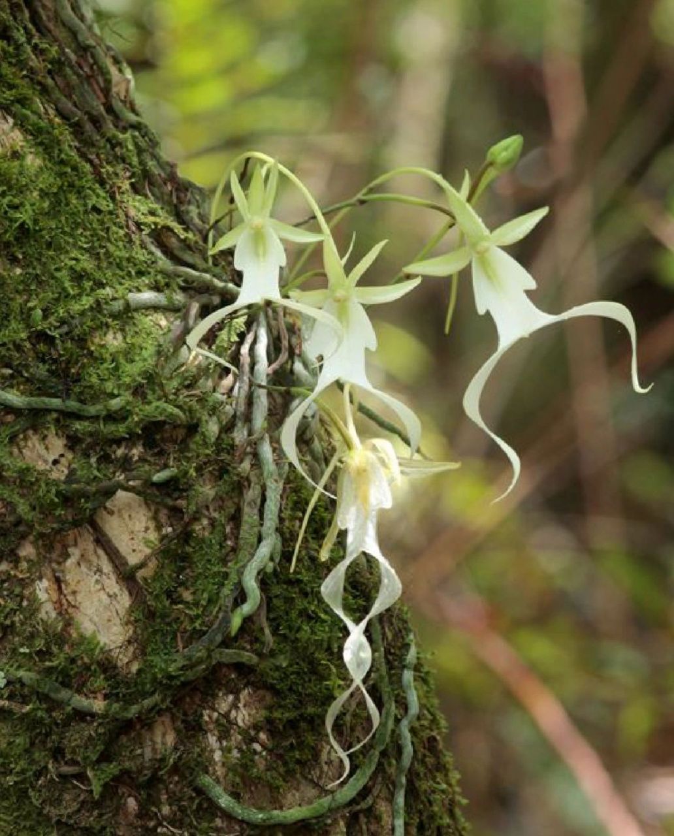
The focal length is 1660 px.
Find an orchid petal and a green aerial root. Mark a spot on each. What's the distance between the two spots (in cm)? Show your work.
Orchid petal: at (358, 632), depth ≈ 49.3 cm
Green aerial root: at (270, 484), depth ≈ 52.5 cm
Difference in the image plane ≈ 5.1 cm
Depth difference = 52.5 - 49.3 = 3.2 cm
Straight-line distance = √(difference in the image plane² + depth difference²) = √(5.1² + 3.2²) = 6.0 cm
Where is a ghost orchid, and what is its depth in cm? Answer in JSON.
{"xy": [360, 536], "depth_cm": 49.4}
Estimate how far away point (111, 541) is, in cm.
51.0
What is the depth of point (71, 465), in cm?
50.7
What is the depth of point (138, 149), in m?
0.565
